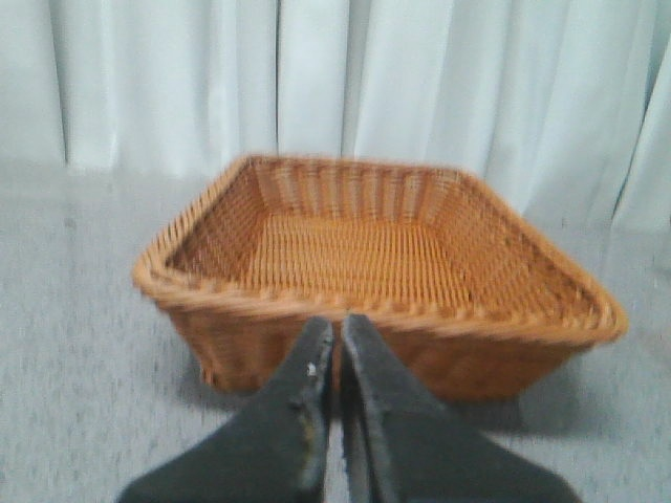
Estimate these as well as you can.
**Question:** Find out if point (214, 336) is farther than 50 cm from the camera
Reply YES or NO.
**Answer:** NO

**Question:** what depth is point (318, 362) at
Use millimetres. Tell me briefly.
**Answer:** In camera coordinates, point (318, 362) has a depth of 88 mm.

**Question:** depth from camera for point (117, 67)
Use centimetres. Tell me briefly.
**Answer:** The range from the camera to point (117, 67) is 64.2 cm.

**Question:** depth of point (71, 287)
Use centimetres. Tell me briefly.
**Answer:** The camera sees point (71, 287) at a depth of 37.0 cm.

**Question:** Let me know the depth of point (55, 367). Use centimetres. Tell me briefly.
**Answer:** Seen from the camera, point (55, 367) lies at a depth of 28.1 cm.

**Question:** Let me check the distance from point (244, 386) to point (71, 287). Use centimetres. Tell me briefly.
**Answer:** A string stretched from point (244, 386) to point (71, 287) would measure 17.6 cm.

